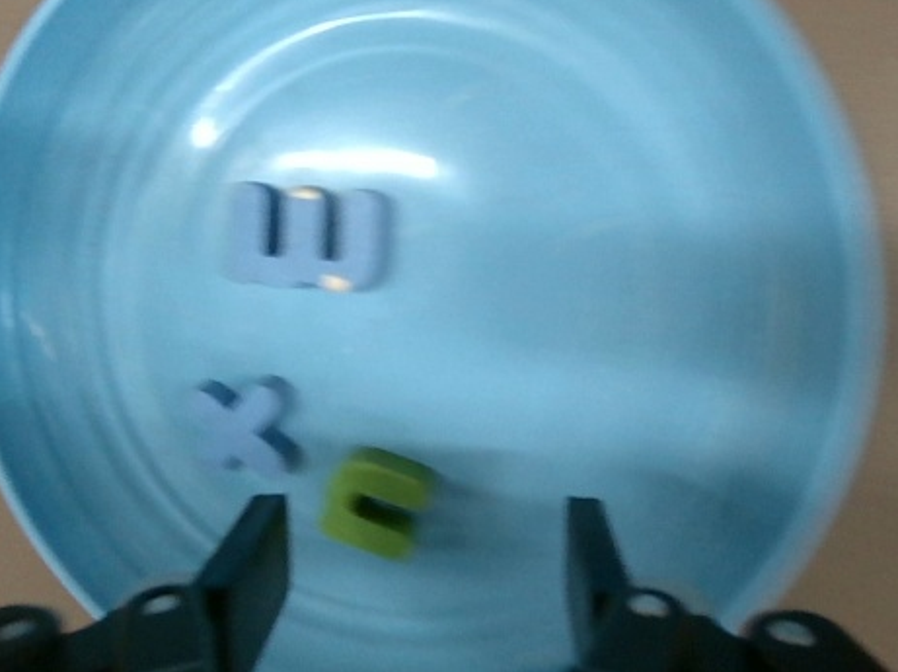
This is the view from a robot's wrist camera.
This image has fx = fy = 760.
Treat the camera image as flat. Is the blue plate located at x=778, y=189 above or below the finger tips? Above.
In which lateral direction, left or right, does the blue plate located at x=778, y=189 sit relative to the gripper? Right.
